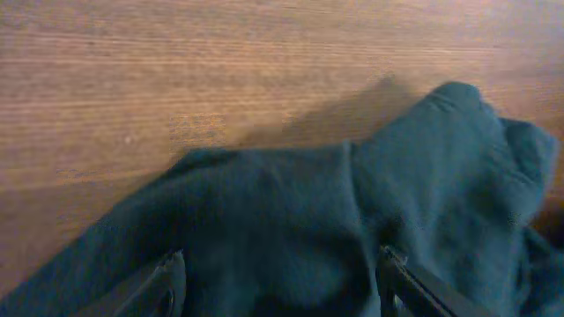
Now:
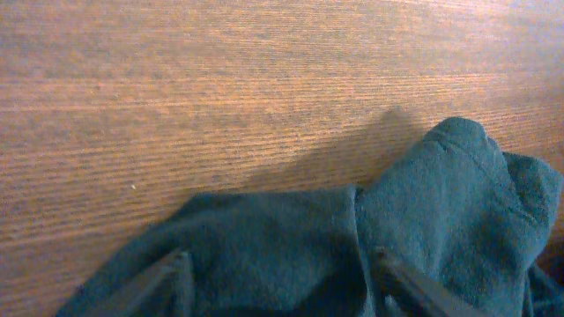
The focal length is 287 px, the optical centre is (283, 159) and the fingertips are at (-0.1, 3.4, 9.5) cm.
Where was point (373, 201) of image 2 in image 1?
[367, 154]
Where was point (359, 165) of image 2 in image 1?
[353, 130]
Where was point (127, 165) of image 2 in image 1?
[121, 119]
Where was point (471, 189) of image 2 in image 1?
[467, 150]
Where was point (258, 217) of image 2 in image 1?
[254, 175]
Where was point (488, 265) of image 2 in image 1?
[483, 222]
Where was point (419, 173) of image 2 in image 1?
[416, 130]
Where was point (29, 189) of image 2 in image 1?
[21, 137]
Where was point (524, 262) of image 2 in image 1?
[519, 218]
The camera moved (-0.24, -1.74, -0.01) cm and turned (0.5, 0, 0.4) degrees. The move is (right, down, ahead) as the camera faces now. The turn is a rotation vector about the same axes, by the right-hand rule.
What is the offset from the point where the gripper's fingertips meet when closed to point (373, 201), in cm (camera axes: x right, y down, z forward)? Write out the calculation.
Match in image 1: (367, 154)
Lens distortion: small
Corrected for the turn = (367, 154) rotated by (-0.5, 0, -0.4) degrees = (367, 156)
Parallax in y = 156 - 201 = -45 px
Pixels from centre = 156 - 159 = -3 px
Depth = (focal length * move down - pixels from centre * move ahead) / parallax = (287 * (-1.74) - (-3) * (-0.01)) / (-45) = (-499.38 - 0.03) / (-45) = -499.41 / (-45) = 11.1 cm
Right of the camera = (x - centre x) * depth / focal length = (373 - 283) * 11.1 / 287 = 3.5 cm
Down from the camera = (y - centre y) * depth / focal length = (201 - 159) * 11.1 / 287 = 1.6 cm
Offset = (right, down, depth) - fingertips = (3.5, 1.6, 11.1) - (-0.1, 3.4, 9.5) = (3.6, -1.8, 1.6) cm
Would closing now pinch that exact spot? no
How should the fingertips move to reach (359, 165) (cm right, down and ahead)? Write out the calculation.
Match in image 1: (353, 130)
Lens distortion: small
Corrected for the turn = (353, 130) rotated by (-0.5, 0, -0.4) degrees = (353, 132)
Parallax in y = 132 - 165 = -33 px
Pixels from centre = 132 - 159 = -27 px
Depth = (focal length * move down - pixels from centre * move ahead) / parallax = (287 * (-1.74) - (-27) * (-0.01)) / (-33) = (-499.38 - 0.27) / (-33) = -499.65 / (-33) = 15.1 cm
Right of the camera = (x - centre x) * depth / focal length = (359 - 283) * 15.1 / 287 = 4.0 cm
Down from the camera = (y - centre y) * depth / focal length = (165 - 159) * 15.1 / 287 = 0.3 cm
Offset = (right, down, depth) - fingertips = (4.0, 0.3, 15.1) - (-0.1, 3.4, 9.5) = (4.1, -3.1, 5.6) cm
Would closing now pinch that exact spot? no
